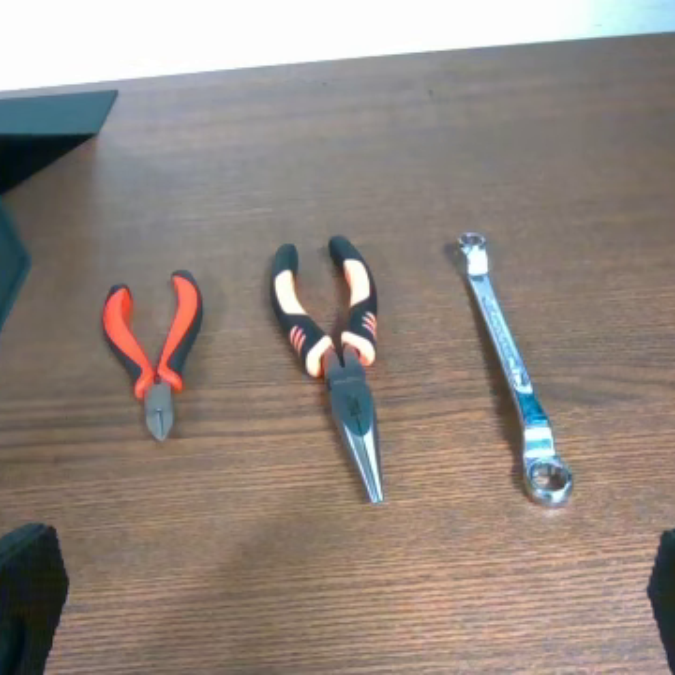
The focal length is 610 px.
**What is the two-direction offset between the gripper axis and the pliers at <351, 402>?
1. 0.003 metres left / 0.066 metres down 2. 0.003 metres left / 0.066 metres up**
1

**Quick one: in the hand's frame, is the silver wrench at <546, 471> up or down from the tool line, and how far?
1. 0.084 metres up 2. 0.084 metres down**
2

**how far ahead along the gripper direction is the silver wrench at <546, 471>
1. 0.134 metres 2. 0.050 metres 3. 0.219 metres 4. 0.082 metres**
1

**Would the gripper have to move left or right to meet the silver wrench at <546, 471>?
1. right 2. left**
1

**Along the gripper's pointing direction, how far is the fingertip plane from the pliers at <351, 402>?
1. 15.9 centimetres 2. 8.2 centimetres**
1

